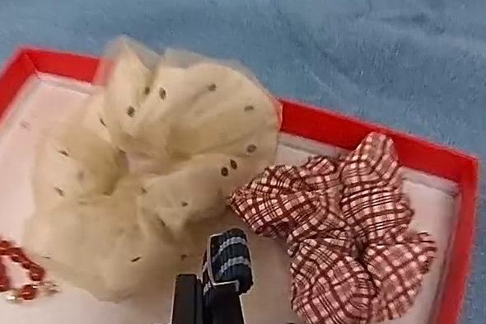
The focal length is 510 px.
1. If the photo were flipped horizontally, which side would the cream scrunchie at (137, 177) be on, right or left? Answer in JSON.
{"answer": "right"}
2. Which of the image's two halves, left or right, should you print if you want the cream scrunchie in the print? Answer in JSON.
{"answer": "left"}
